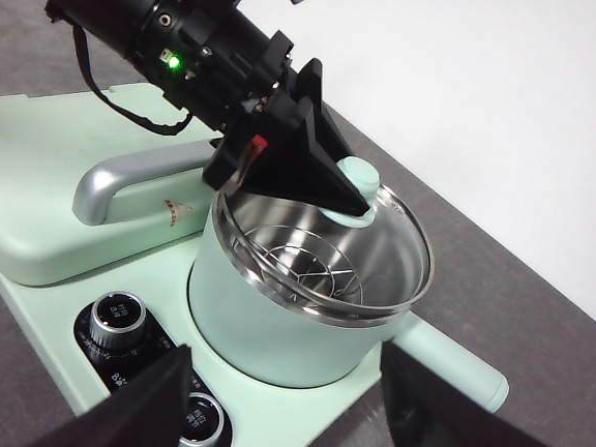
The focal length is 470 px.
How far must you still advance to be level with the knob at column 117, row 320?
6.0 inches
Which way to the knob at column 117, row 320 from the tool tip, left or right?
Left
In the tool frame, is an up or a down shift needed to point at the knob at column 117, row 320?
Down
